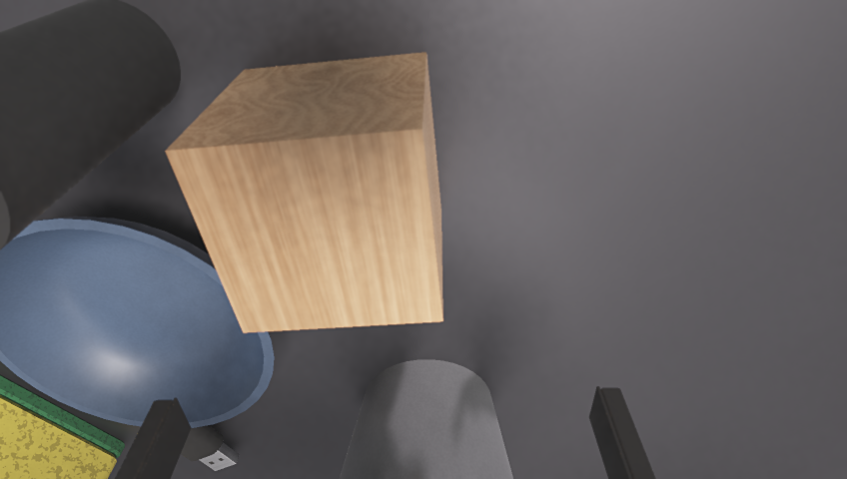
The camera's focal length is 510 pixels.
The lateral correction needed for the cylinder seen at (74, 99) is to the left.
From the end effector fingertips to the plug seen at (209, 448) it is 12.9 centimeters.
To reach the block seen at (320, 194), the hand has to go left.
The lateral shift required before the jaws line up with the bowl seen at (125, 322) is 9.1 centimeters to the left.
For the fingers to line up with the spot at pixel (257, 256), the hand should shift 2.5 centimeters to the left.
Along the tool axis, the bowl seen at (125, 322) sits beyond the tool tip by 5.4 centimeters.
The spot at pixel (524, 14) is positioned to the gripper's right.
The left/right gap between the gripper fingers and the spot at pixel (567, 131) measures 4.5 centimeters to the right.
